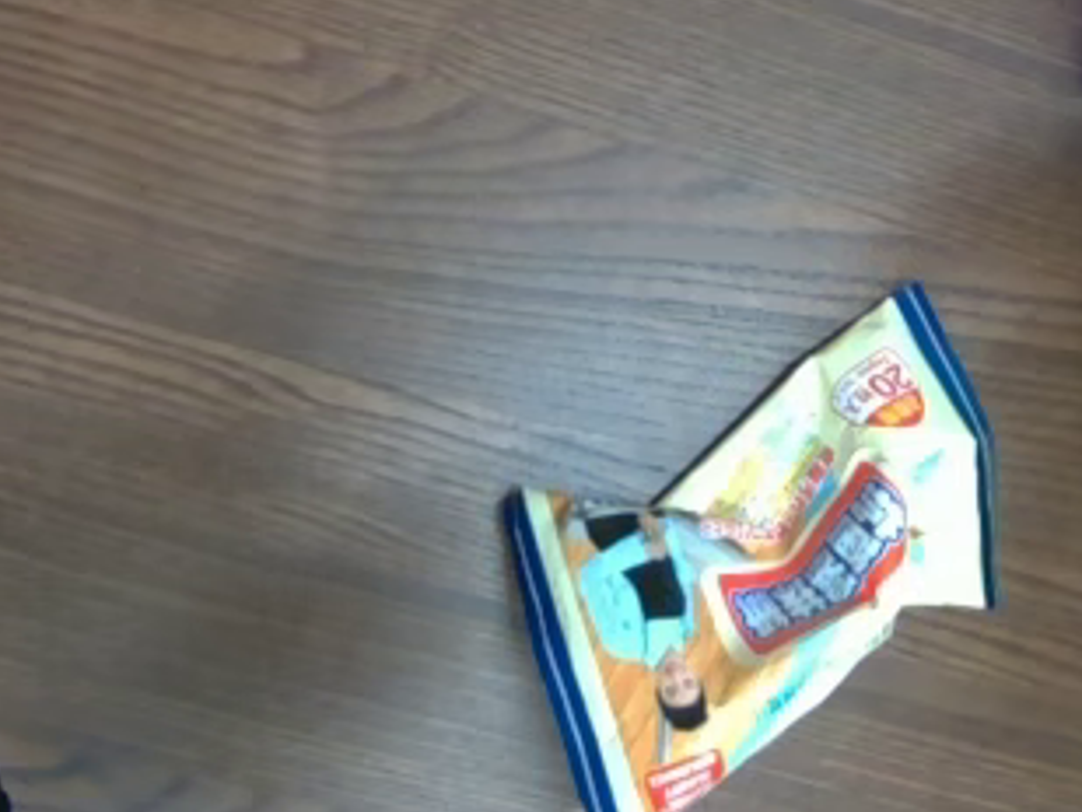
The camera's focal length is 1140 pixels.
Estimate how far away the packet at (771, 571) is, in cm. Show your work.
Real size ~ 19.7 cm
Edge pixels: (548, 691), (992, 453)
Apparent size = sqrt((992 - 548)**2 + (691 - 453)**2) = 504 px
Distance = focal length * real size / apparent size = 1140 * 19.7 / 504 = 44.6 cm
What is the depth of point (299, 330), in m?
0.441
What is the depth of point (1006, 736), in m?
0.485
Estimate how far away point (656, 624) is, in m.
0.403
